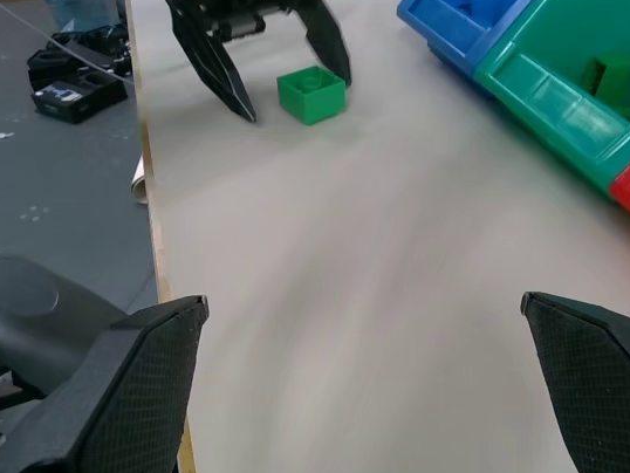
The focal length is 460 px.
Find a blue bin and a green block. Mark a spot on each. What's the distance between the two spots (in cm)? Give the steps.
Blue bin: pixel (463, 24), depth ≈ 28.9 cm
Green block: pixel (312, 94), depth ≈ 27.0 cm
Gap across the image ≈ 10.7 cm
Depth gap = 28.9 - 27.0 = 1.9 cm
Total distance = √(gap across the image² + depth gap²) = √(10.7² + 1.9²) = 10.9 cm
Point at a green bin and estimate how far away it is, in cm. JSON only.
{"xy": [535, 68], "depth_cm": 24.7}
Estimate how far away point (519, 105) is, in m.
0.248
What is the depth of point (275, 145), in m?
0.271
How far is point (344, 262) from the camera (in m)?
0.209
